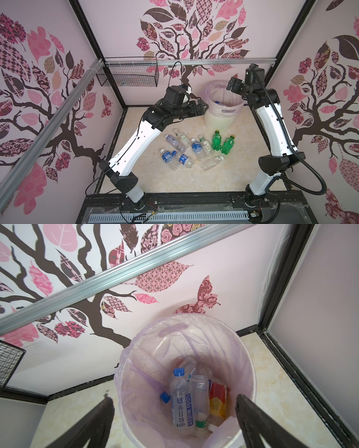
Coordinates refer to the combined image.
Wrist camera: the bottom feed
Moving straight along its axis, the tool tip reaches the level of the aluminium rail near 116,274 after 27 cm.
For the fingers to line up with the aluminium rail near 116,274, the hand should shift 14 cm to the left.
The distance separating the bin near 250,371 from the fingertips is 17 cm.
